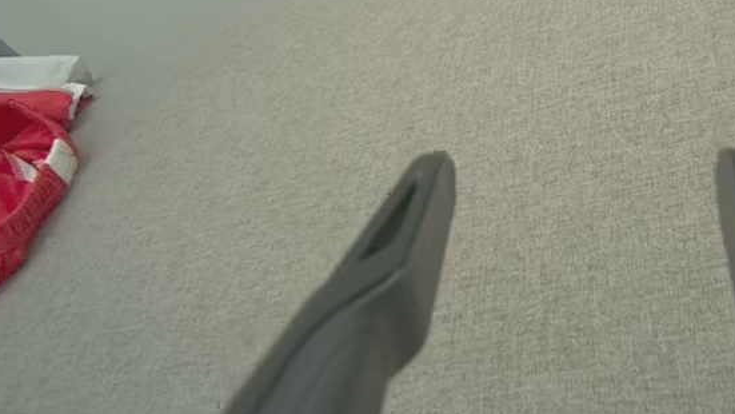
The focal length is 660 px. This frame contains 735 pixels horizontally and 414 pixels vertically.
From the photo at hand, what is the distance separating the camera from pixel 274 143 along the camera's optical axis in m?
0.37

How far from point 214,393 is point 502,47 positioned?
0.18m

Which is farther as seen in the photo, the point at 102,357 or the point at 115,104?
the point at 115,104

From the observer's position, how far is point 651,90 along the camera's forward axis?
232 mm

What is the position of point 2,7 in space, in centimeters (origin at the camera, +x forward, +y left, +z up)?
(110.6, 52.2, 29.7)

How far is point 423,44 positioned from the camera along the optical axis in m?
0.35

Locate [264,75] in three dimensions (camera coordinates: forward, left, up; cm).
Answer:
(42.9, 6.0, 8.1)

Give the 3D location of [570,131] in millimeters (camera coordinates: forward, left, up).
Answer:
(245, -76, 28)

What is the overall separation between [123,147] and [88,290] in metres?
0.12

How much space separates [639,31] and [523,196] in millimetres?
90

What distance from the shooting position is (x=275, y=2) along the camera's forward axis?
20.95 inches

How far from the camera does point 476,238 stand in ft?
0.80

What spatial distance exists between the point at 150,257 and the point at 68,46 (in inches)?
34.76

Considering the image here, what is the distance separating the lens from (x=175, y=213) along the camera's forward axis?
0.38 m

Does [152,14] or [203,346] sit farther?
[152,14]

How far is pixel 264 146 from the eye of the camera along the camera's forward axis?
371mm

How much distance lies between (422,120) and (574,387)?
14.9 centimetres

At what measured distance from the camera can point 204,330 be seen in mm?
308

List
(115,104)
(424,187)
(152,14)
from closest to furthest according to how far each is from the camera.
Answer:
(424,187) < (115,104) < (152,14)

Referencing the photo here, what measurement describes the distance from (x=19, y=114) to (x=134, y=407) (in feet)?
0.90

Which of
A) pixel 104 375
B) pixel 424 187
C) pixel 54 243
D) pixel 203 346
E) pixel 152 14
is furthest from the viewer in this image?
pixel 152 14

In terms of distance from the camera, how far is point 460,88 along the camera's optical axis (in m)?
0.30

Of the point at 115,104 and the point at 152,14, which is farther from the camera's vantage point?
the point at 152,14
